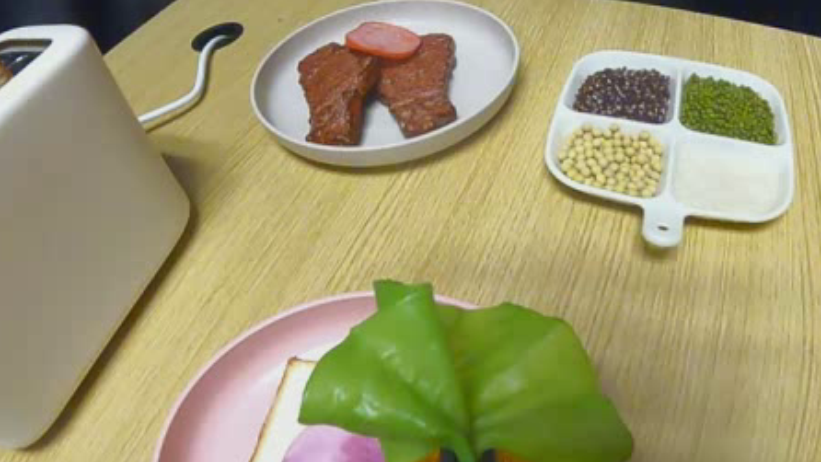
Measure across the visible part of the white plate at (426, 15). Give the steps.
Actual size ~ 20.5 cm
Opposite edges: (252, 101), (518, 63)
Apparent size = sqrt((518 - 252)**2 + (101 - 63)**2) = 269 px
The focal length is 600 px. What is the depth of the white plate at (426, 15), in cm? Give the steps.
Depth = focal length * actual size / apparent size = 600 * 20.5 / 269 = 45.7 cm
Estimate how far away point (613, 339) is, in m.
0.29
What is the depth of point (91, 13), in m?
0.77
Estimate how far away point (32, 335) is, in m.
0.24
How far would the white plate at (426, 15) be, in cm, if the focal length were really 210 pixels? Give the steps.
Depth = focal length * actual size / apparent size = 210 * 20.5 / 269 = 16.0 cm
